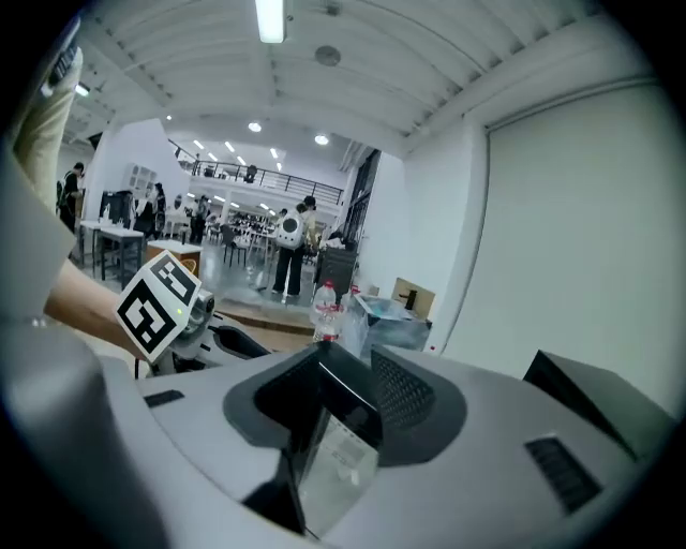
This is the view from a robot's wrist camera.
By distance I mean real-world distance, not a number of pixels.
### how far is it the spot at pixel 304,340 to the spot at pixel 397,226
1746mm

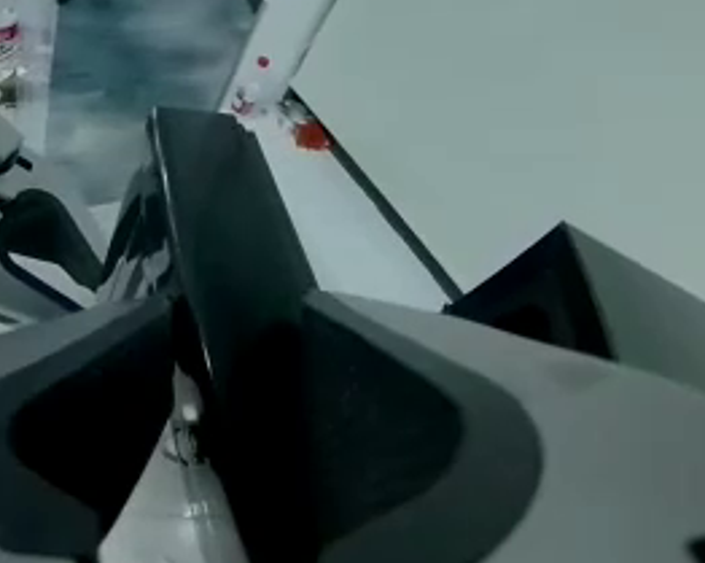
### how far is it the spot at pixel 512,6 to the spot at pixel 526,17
38mm

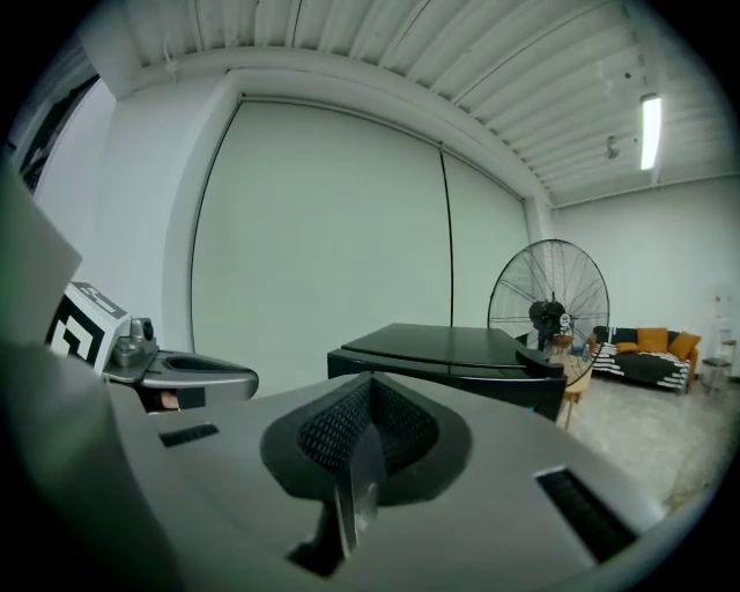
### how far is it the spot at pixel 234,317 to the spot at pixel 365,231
917mm

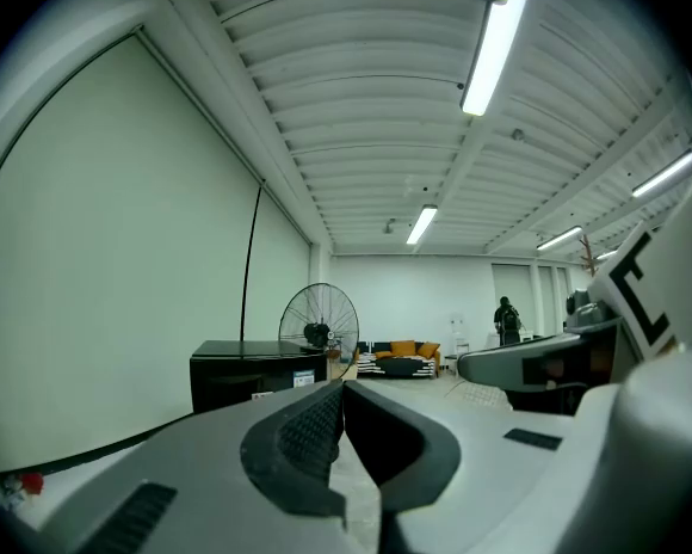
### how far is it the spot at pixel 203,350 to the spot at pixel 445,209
3314mm

